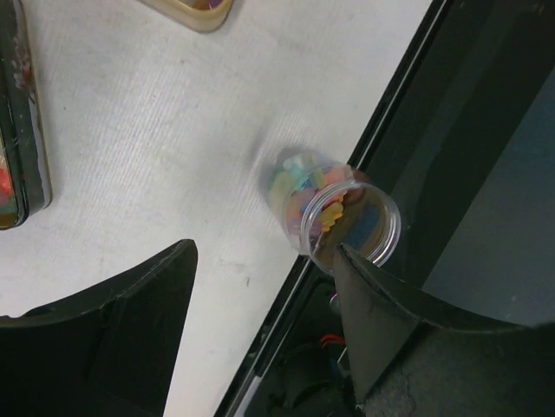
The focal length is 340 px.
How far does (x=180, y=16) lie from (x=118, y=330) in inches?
9.87

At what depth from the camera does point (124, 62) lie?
27.2 cm

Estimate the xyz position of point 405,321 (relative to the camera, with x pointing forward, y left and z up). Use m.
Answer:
(0.070, -0.027, -0.022)

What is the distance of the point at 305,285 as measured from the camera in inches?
14.26

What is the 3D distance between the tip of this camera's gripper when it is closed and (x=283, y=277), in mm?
212

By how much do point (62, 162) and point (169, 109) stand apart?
0.327ft

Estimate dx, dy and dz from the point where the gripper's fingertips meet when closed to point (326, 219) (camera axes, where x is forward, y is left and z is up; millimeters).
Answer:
(156, -50, 11)

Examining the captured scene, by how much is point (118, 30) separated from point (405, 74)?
0.830 ft

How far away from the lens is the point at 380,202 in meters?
0.21

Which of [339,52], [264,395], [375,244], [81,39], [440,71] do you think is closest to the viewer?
[375,244]

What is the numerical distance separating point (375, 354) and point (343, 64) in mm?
278

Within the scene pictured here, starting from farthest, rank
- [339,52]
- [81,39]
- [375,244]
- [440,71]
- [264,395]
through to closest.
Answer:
[264,395]
[440,71]
[339,52]
[81,39]
[375,244]

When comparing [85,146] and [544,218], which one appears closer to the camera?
[85,146]

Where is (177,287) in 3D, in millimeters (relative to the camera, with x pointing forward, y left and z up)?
(125, 36, -28)

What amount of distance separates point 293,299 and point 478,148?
9.87 inches

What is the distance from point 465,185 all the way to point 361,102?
15.1 cm

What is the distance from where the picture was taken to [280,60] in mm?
295

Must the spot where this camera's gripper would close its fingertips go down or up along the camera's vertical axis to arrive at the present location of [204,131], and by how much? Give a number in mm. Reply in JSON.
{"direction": "up", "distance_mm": 88}

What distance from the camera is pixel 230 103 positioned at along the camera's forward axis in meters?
0.30

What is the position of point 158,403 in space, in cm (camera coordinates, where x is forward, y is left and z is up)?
(10.8, 3.7, -6.1)

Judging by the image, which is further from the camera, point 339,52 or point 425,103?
point 425,103

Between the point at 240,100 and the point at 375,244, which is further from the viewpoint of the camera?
the point at 240,100

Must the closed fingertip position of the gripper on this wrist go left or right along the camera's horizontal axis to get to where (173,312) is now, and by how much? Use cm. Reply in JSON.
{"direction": "left", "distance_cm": 3.1}

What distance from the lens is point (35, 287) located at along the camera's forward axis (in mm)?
309

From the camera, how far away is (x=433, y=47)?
0.32 meters

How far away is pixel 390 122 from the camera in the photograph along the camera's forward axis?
330 mm

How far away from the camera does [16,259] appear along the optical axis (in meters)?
0.30
